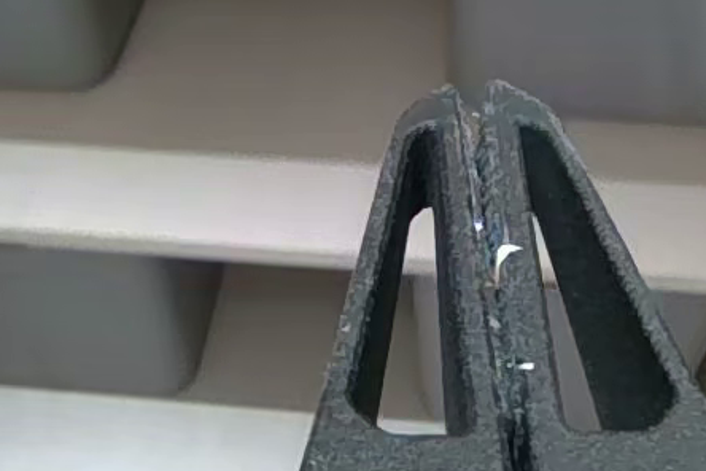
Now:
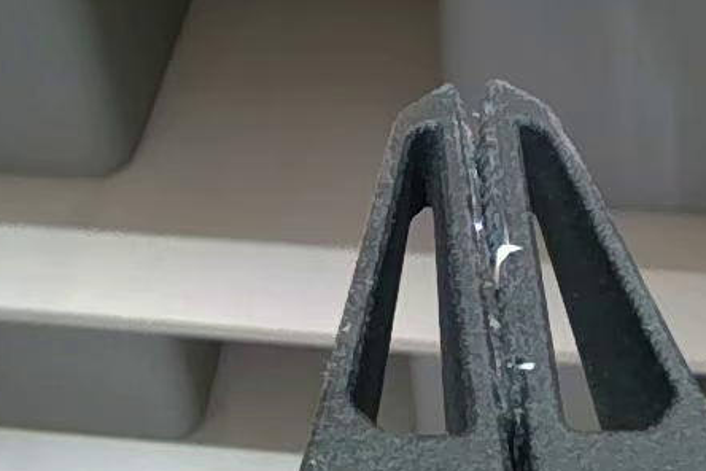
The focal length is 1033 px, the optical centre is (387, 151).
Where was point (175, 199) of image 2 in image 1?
[160, 113]
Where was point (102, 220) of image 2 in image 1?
[79, 135]
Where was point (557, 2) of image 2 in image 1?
out of view
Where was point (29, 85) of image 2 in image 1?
out of view
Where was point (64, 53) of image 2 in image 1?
out of view
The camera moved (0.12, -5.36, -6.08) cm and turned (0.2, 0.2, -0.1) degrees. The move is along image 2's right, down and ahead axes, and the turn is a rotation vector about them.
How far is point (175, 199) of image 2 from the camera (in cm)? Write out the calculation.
Same point in image 1: (160, 113)
Lens distortion: small
Corrected for the turn = (160, 113) rotated by (-0.2, -0.2, 0.1) degrees = (156, 116)
Shift in y = 116 − 199 = -83 px
Pixels from centre = 116 − 151 = -35 px
Depth = (focal length × move down − pixels from centre × move ahead) / shift = (1033 × (-5.36) − (-35) × (-6.08)) / (-83) = (-5536.88 − 212.8) / (-83) = -5749.68 / (-83) = 69.3 cm
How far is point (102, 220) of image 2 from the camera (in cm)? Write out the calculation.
Same point in image 1: (79, 135)
Lens distortion: small
Corrected for the turn = (79, 135) rotated by (-0.2, -0.2, 0.1) degrees = (75, 138)
Shift in y = 138 − 220 = -82 px
Pixels from centre = 138 − 151 = -13 px
Depth = (focal length × move down − pixels from centre × move ahead) / shift = (1033 × (-5.36) − (-13) × (-6.08)) / (-82) = (-5536.88 − 79.04) / (-82) = -5615.92 / (-82) = 68.5 cm
